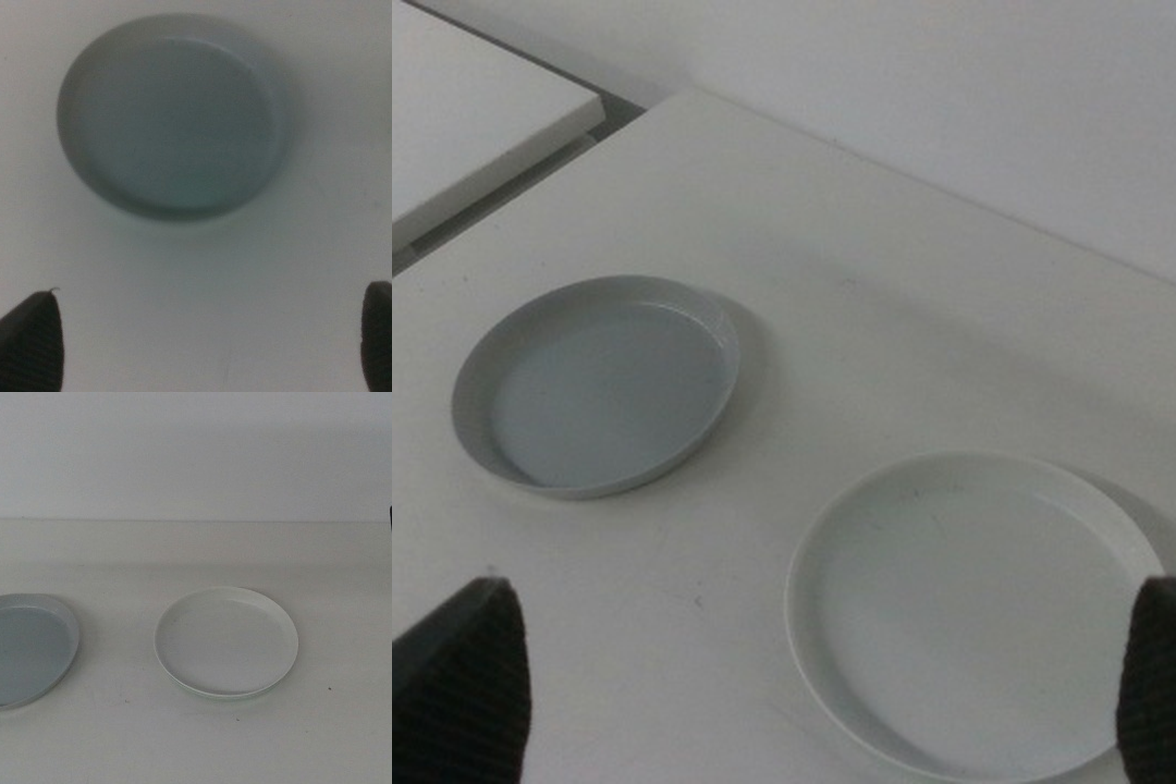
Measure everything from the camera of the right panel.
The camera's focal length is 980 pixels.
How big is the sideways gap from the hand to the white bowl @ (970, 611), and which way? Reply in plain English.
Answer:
Close to 93 millimeters to the right.
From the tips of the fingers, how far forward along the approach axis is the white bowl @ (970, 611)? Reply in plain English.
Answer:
Around 328 millimeters to go.
